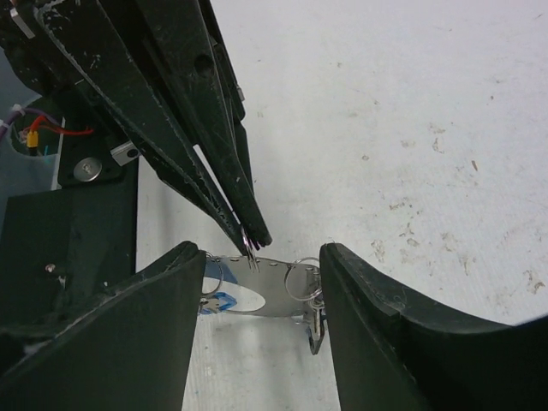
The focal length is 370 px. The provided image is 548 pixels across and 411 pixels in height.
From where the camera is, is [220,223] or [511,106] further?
[511,106]

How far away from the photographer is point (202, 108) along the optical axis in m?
0.150

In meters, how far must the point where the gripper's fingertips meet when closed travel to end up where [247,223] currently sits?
0.016

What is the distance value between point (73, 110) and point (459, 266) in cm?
41.3

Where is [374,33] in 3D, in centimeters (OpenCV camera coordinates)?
(12.8, -21.9, 47.4)

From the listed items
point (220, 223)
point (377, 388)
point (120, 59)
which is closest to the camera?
point (377, 388)

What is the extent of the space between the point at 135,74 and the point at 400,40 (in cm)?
41.9

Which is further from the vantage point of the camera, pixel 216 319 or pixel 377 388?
pixel 216 319

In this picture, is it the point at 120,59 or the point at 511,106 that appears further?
the point at 511,106

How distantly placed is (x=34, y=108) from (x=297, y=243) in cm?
35.7

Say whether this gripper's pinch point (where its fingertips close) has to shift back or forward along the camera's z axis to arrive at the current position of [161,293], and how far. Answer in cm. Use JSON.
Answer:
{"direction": "back", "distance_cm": 5.5}

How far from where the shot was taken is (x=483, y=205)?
358mm

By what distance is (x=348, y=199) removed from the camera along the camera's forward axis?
368 mm

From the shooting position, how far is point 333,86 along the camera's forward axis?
1.428 feet

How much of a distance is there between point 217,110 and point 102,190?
280mm

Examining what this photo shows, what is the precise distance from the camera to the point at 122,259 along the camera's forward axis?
34.9 cm

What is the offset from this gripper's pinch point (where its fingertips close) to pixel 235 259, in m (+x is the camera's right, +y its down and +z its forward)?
(-0.012, 0.006, 0.017)

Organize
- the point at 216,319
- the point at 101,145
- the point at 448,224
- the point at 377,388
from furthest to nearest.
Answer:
the point at 101,145
the point at 448,224
the point at 216,319
the point at 377,388

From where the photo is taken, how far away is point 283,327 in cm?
31.5

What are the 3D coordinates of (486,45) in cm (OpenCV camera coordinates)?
(26.1, -19.6, 45.5)

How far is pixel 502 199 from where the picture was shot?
14.15 inches

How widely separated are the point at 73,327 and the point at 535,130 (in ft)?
1.526

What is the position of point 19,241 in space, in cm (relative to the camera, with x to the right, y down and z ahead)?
(-25.2, 3.6, 36.0)

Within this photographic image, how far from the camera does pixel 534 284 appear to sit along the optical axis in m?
0.321

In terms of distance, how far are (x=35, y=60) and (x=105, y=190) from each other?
133 millimetres

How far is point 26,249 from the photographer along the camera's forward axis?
356mm

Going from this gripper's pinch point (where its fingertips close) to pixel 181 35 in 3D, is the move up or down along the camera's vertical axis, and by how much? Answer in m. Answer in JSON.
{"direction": "up", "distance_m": 0.083}
